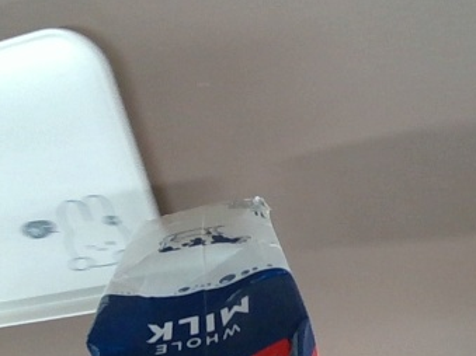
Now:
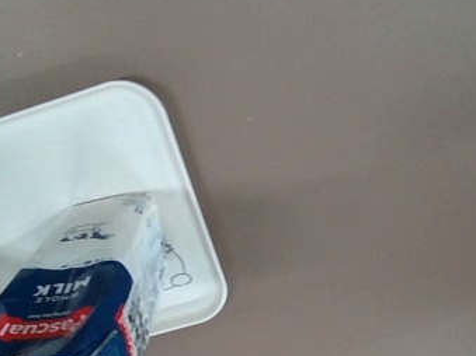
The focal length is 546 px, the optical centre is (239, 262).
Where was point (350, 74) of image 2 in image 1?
[319, 40]
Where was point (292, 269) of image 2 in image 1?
hidden
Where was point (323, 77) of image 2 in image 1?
[288, 41]
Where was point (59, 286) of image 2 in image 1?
moved
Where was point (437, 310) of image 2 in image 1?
[412, 320]
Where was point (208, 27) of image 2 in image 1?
out of view
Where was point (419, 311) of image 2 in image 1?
[390, 319]
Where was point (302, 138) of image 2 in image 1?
[263, 109]
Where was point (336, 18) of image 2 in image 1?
out of view
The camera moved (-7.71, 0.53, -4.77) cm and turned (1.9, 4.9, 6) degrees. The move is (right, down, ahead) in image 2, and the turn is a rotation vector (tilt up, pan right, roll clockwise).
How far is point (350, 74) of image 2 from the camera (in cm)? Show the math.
Same point in image 1: (319, 40)
Lens distortion: small
Without the rotation = (319, 40) rotated by (-1.9, -4.9, -6) degrees = (249, 58)
Disparity in x = 249 − 350 = -101 px
Pixels from centre = 249 − 239 = 10 px
Depth = (focal length × move right − pixels from centre × move ahead) ÷ disparity = (546 × (-7.71) − 10 × (-4.77)) ÷ (-101) = (-4209.66 − (-47.7)) ÷ (-101) = -4161.96 ÷ (-101) = 41.2 cm
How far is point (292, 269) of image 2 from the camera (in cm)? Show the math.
Same point in image 1: hidden, so can't triangulate
Estimated depth ≈ 48.9 cm
